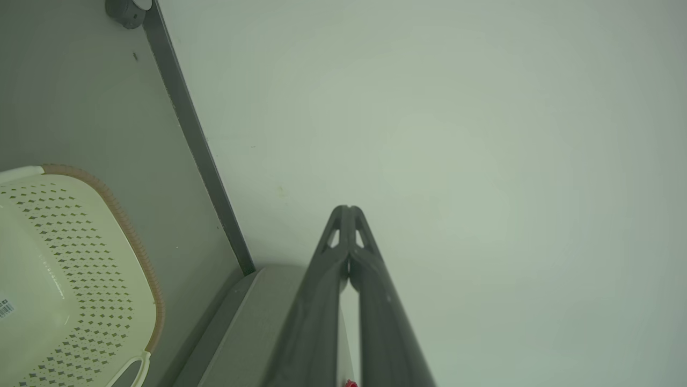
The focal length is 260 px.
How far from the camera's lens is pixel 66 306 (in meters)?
0.383

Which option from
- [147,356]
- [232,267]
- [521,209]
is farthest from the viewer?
[232,267]

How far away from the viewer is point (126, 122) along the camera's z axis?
1.697 ft

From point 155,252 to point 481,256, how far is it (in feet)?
2.724

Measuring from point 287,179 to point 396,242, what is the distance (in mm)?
351

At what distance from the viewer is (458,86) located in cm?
53.2

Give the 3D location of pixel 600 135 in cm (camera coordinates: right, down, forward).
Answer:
(54.6, -15.1, 53.2)

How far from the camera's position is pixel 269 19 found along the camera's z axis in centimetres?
50.8

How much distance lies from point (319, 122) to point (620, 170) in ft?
2.276

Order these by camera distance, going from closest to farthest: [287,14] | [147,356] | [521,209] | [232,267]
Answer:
[147,356]
[287,14]
[521,209]
[232,267]

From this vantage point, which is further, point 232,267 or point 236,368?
point 232,267

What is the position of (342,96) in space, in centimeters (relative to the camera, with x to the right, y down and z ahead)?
(-0.8, -24.1, 56.9)

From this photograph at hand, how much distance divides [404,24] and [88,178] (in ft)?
1.863

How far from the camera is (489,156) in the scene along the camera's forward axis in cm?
58.9

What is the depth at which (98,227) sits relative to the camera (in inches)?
13.52

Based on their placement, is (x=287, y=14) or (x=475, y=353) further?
(x=475, y=353)

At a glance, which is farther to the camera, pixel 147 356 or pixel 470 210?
pixel 470 210

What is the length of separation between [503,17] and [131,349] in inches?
33.08

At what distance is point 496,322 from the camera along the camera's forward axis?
0.850m

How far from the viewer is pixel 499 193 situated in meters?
0.630

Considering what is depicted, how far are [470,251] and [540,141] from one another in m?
0.326

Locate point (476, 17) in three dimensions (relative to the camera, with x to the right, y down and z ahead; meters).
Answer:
(0.244, -0.351, 0.468)

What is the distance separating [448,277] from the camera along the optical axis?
0.782 m
